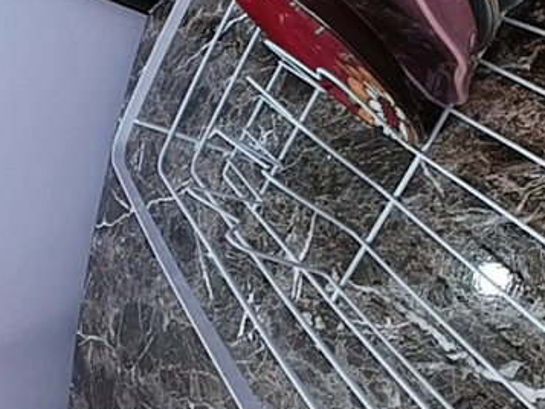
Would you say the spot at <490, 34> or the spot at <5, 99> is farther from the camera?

The spot at <5, 99>

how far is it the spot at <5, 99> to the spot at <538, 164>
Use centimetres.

71.7 cm

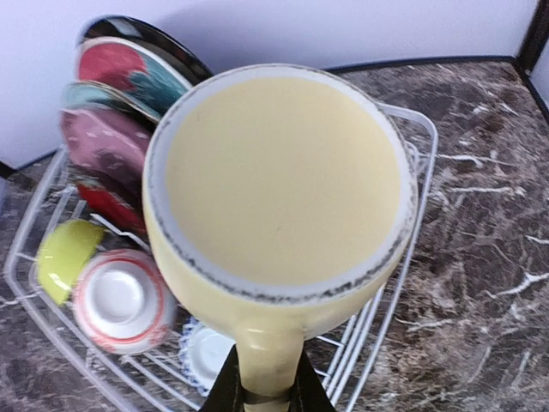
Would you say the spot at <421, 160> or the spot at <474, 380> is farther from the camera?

The spot at <421, 160>

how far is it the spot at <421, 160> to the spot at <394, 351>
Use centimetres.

21.2 cm

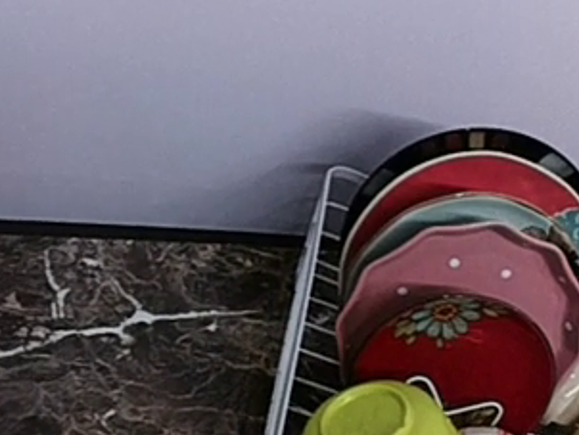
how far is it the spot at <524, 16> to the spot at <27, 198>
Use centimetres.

46.6 cm

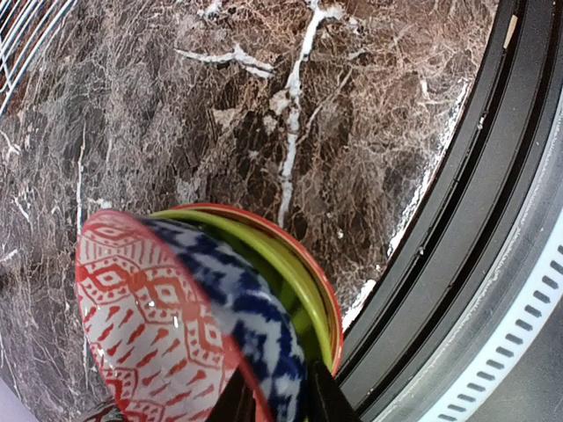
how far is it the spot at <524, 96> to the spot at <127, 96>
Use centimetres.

26.2 cm

